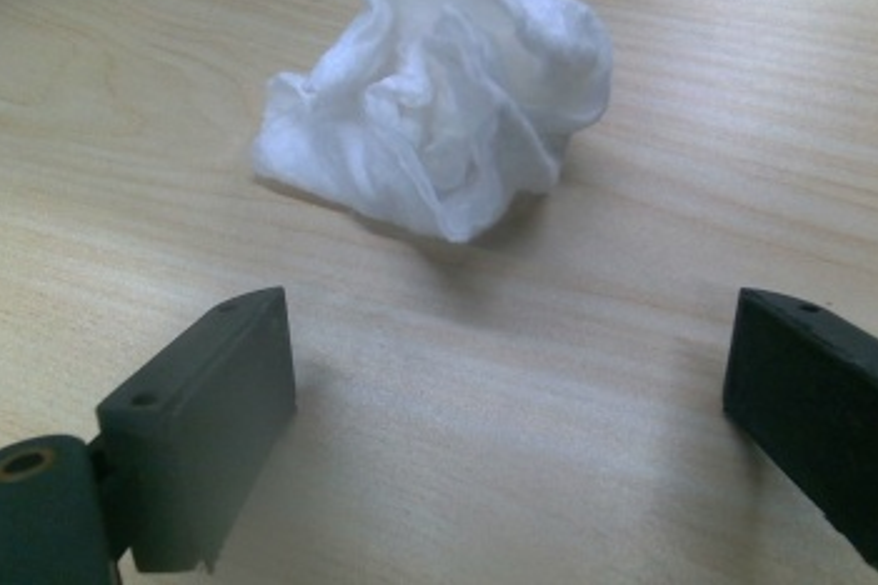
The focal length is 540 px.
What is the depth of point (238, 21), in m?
0.156
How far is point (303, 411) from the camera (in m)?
0.102
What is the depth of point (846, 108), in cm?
14.1
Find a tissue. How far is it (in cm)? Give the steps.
Position in the image: (423, 126)
Endpoints: (313, 69), (570, 134)
Size in pixels = √((570 − 313)² + (134 − 69)²) = 265 px
Actual size ≈ 5.4 cm
Depth = focal length × actual size / size in pixels = 540 × 5.4 / 265 = 11.0 cm
